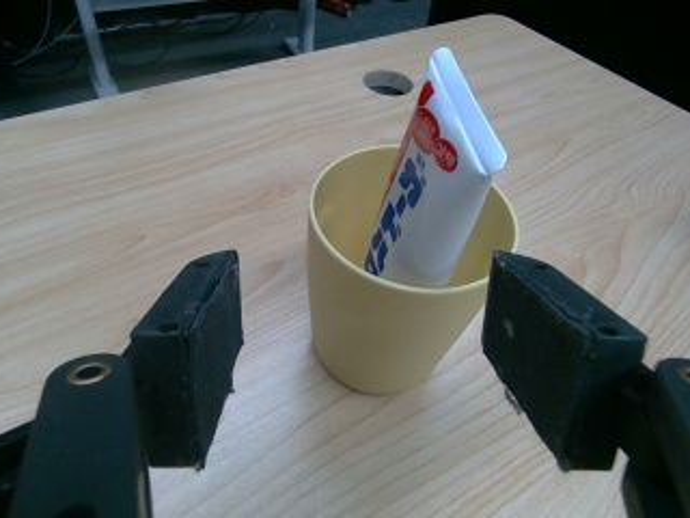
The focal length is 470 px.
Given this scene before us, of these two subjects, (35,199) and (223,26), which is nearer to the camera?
(35,199)

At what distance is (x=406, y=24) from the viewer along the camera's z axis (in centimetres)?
213.9

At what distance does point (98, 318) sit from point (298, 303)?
0.11 metres

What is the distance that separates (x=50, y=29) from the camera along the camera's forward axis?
5.098 feet

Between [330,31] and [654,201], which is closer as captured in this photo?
[654,201]

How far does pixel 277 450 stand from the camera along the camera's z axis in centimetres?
22.2

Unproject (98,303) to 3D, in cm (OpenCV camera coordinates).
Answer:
(-14.2, 2.5, 26.1)

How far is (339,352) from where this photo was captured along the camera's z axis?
22.3 cm

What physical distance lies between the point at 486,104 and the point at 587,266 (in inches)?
7.93

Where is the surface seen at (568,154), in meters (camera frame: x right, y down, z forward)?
(0.193, -0.091, 0.416)

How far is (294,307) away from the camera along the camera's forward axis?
27.6 cm

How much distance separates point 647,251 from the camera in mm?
345

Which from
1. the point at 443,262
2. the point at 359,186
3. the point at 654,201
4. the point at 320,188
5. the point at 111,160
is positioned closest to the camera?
the point at 443,262

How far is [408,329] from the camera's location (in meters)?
0.18

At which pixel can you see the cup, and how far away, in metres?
(391,324), 0.184 metres

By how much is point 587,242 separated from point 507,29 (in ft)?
1.19

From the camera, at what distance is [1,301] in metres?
0.25
